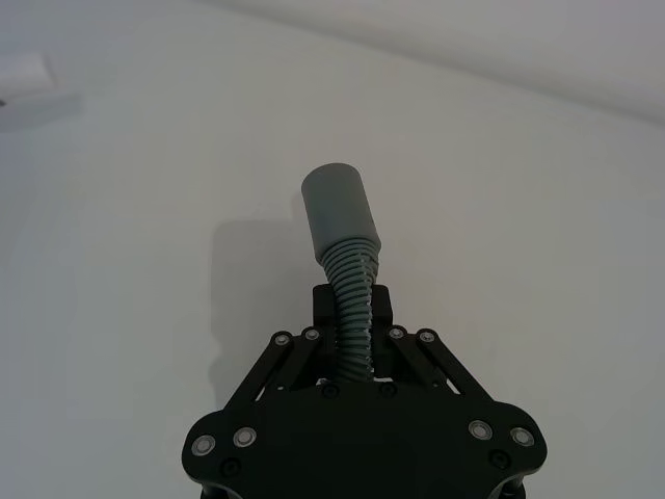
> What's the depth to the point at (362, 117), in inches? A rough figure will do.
10 inches.
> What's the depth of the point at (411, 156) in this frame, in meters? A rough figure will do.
0.24 meters.
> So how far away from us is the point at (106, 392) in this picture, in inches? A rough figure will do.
6 inches.
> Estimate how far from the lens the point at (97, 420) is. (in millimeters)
159 millimeters.
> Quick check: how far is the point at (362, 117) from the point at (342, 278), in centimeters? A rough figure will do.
13 centimeters.
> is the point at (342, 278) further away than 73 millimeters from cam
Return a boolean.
True
